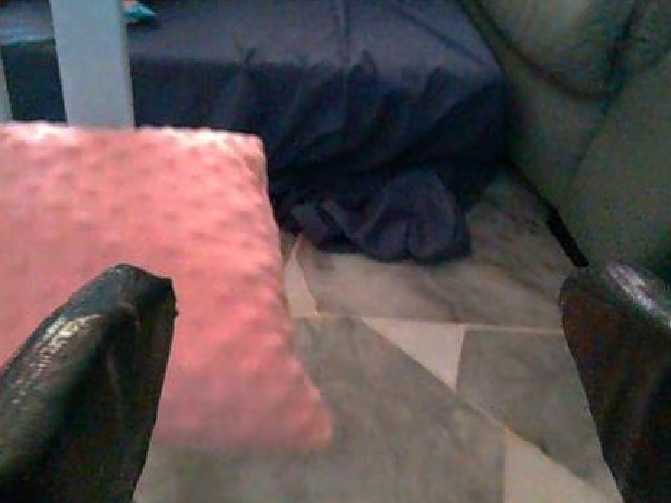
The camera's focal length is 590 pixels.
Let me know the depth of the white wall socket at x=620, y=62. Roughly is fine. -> no white wall socket visible
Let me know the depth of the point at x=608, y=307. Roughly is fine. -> 87mm
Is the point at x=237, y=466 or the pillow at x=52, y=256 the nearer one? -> the pillow at x=52, y=256
